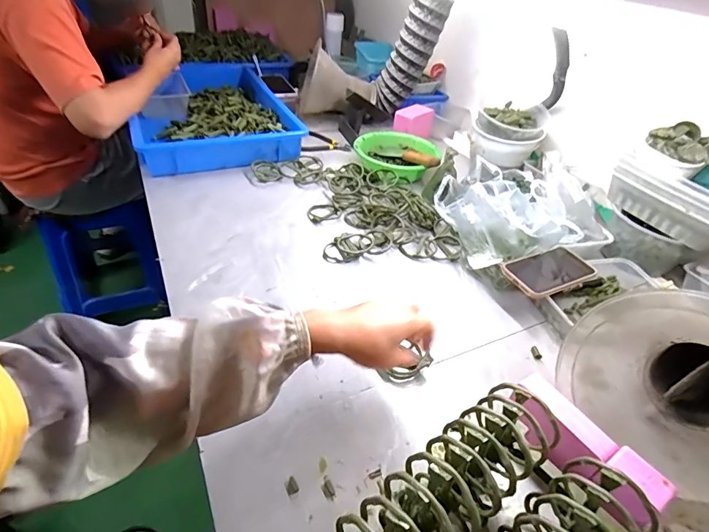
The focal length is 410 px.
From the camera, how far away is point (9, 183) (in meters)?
1.06

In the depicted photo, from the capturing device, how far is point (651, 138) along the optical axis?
713 millimetres

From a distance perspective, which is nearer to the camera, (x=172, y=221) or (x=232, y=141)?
(x=172, y=221)

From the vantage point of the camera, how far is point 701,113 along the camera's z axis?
820 mm

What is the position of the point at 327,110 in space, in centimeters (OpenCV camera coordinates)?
(-7.8, -45.7, 120.0)

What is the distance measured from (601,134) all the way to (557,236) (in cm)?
44.6

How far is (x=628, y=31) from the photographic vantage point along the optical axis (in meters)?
0.83

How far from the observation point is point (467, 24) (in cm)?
116.1

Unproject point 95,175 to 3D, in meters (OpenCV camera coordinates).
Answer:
(-0.703, -0.247, 1.107)

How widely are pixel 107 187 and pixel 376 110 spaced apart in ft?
2.60

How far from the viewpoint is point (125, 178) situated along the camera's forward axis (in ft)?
3.79

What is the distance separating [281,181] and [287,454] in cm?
62.7

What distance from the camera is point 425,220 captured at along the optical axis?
0.80m

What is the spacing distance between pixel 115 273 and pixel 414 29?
153.5 cm

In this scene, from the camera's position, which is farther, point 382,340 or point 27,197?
point 27,197

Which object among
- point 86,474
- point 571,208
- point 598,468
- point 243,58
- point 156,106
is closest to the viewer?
point 86,474

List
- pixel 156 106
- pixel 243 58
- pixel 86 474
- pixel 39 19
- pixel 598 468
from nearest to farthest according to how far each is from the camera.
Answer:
pixel 86 474
pixel 598 468
pixel 39 19
pixel 156 106
pixel 243 58

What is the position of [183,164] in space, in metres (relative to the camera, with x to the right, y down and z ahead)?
(-0.377, -0.224, 0.900)

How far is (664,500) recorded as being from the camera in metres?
0.38

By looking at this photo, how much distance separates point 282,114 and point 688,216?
89.8 cm

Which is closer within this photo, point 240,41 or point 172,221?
point 172,221

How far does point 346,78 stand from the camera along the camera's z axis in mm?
1128

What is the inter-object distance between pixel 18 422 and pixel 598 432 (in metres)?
0.50
